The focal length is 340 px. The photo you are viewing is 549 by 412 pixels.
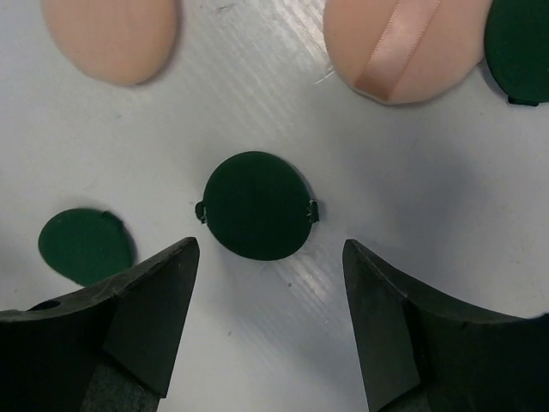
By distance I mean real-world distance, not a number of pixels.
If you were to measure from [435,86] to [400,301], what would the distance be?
0.277 feet

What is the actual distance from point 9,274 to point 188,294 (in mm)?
153

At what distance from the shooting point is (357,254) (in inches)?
4.82

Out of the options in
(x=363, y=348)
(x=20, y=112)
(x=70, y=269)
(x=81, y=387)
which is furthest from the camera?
(x=70, y=269)

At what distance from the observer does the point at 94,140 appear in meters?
0.165

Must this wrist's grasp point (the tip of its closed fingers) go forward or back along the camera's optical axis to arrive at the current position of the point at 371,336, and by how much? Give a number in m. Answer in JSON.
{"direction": "back", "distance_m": 0.048}

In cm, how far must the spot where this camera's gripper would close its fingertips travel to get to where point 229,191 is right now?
3.1

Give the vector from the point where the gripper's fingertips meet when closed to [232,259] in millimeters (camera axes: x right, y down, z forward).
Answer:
(-20, 10, 24)

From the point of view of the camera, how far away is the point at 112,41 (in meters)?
0.139

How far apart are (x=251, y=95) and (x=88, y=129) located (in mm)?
85

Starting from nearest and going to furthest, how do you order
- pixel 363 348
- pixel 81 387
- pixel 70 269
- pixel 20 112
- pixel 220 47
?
pixel 81 387 < pixel 363 348 < pixel 220 47 < pixel 20 112 < pixel 70 269

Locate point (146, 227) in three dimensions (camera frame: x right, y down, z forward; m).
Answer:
(-0.072, 0.012, 0.177)

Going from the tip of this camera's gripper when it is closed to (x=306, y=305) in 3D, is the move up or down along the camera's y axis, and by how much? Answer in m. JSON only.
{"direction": "down", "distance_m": 0.033}

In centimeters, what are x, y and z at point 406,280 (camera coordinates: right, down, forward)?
(3.6, 2.2, 9.7)

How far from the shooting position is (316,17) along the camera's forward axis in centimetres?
12.9

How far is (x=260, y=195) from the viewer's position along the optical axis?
0.497 ft

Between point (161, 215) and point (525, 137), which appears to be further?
point (161, 215)

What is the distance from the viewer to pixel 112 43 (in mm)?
140

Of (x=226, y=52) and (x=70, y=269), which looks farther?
(x=70, y=269)

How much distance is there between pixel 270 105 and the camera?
0.471ft

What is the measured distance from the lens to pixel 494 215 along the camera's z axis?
5.57 inches

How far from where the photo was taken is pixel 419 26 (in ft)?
0.380

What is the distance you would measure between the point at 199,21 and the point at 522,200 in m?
0.152

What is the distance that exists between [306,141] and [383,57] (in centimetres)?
4.4

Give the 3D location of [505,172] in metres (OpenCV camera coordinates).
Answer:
(0.090, -0.013, 0.135)

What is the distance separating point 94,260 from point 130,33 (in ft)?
0.394

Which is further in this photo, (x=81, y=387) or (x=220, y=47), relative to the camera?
(x=220, y=47)
